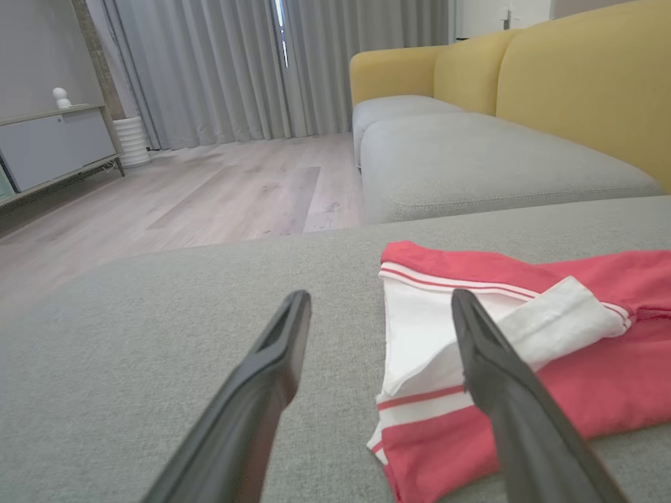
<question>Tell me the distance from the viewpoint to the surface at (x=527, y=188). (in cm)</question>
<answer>62.1 cm.</answer>
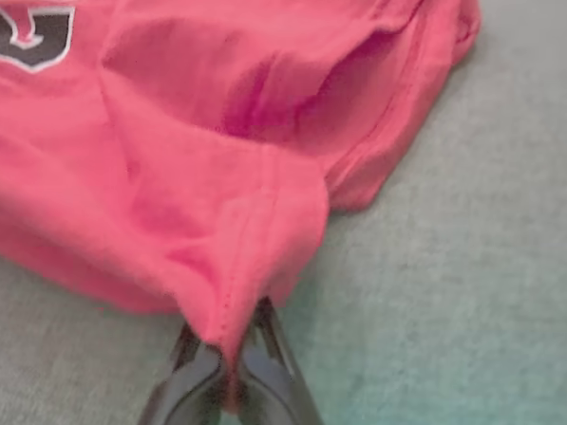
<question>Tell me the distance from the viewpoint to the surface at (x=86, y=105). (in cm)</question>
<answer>17.1 cm.</answer>
